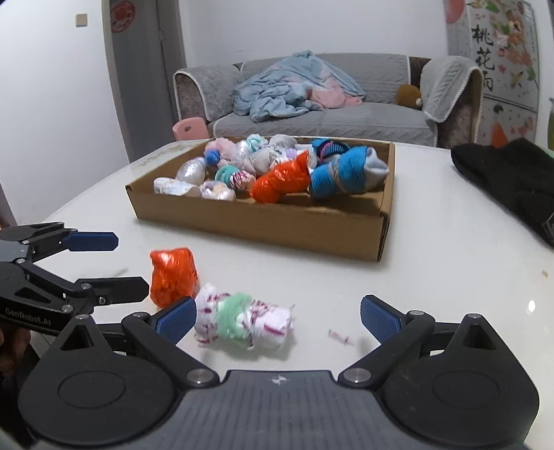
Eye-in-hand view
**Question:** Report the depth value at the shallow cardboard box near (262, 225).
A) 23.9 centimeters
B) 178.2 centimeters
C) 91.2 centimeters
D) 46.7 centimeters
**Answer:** A) 23.9 centimeters

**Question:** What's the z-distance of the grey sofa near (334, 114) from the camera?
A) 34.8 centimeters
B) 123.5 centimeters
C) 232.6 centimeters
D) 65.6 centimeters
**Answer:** B) 123.5 centimeters

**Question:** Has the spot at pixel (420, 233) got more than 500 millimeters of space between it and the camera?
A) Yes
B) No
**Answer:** B) No

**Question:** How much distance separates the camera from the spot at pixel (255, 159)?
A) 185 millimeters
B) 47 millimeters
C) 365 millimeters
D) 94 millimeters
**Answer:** C) 365 millimeters

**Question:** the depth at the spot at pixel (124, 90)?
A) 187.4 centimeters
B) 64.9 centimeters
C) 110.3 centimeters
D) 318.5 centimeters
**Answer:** A) 187.4 centimeters

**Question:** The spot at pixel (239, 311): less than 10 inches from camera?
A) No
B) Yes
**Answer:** B) Yes

